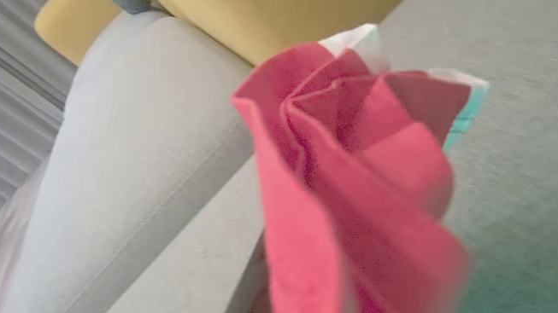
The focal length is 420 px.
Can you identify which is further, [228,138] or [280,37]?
[228,138]

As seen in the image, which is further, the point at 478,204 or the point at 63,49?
the point at 63,49

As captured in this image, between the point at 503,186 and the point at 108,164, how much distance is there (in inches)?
23.52

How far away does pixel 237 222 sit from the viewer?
30.0 cm

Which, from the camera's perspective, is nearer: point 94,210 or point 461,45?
point 461,45

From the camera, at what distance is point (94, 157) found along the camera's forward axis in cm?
73.2

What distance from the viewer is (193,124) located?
22.38 inches

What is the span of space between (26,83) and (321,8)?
3497mm

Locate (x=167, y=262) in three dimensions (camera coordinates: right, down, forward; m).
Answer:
(-0.088, 0.085, 0.341)

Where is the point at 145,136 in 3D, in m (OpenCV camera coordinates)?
(-0.195, -0.030, 0.633)

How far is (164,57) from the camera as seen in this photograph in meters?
0.93

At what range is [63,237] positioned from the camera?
614 millimetres

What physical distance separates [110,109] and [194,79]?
29.1 centimetres

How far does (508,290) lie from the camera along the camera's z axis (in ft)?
0.48

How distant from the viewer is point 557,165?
161mm

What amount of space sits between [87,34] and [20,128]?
132.2 cm

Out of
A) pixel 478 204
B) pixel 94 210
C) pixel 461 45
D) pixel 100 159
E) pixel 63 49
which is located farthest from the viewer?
pixel 63 49

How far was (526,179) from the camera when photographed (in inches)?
6.55

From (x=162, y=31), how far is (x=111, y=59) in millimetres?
349

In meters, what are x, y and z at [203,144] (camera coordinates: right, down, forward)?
(-0.094, -0.015, 0.536)

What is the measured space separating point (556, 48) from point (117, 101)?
0.86 m

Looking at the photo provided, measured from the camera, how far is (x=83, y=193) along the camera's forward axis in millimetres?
662

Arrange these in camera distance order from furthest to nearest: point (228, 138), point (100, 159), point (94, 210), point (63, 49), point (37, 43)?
point (37, 43), point (63, 49), point (100, 159), point (94, 210), point (228, 138)
